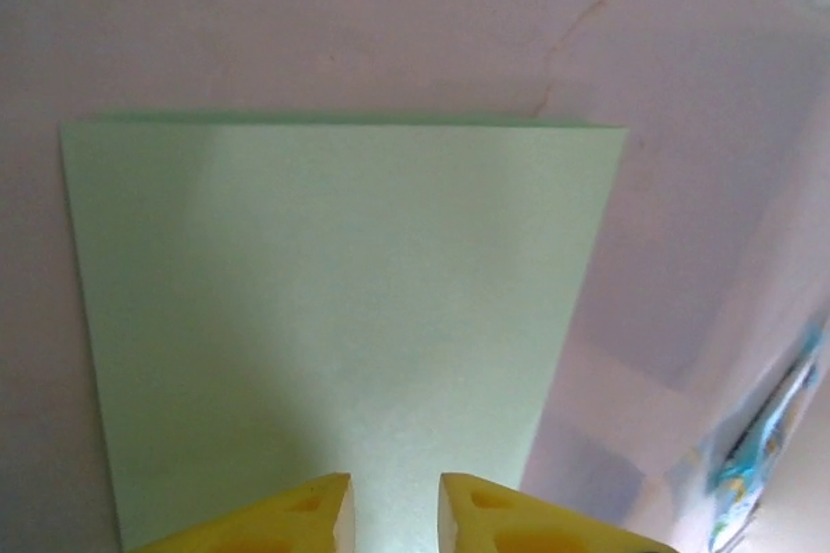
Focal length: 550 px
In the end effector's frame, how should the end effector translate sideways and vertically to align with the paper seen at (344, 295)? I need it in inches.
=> left by 0.3 inches / up by 1.3 inches
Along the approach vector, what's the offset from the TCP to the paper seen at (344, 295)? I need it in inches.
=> 0.5 inches
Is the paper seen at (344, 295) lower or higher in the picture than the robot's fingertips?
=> higher
